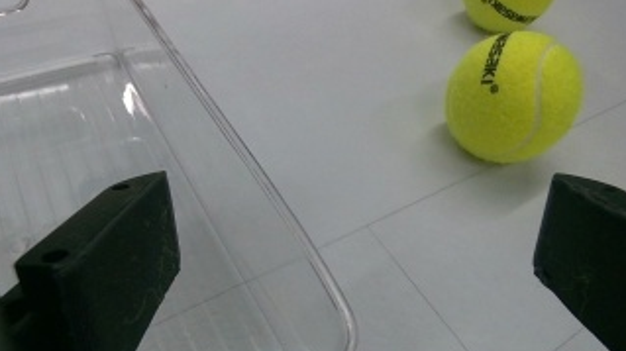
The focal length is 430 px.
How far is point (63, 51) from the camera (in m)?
0.257
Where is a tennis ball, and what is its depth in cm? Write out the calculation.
Position in the image: (515, 83)
Endpoints: (446, 97), (581, 97)
Size in the image = 581 - 446 = 135 px
Real size: about 6.3 cm
Depth = focal length * real size / size in the image = 430 * 6.3 / 135 = 20.1 cm
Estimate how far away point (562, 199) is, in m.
0.086
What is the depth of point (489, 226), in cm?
20.8
